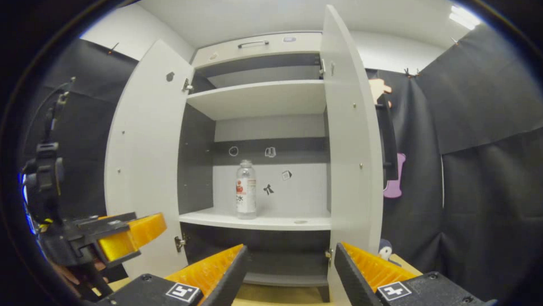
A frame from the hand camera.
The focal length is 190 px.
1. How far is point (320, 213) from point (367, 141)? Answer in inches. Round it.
20 in
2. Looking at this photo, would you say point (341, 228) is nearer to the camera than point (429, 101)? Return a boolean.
true
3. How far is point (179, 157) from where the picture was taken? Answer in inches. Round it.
22 in
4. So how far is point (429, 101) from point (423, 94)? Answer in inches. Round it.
3 in
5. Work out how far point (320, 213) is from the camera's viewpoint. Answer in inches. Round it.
25 in
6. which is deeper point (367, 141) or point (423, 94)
point (423, 94)
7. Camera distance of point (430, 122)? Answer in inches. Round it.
30 in
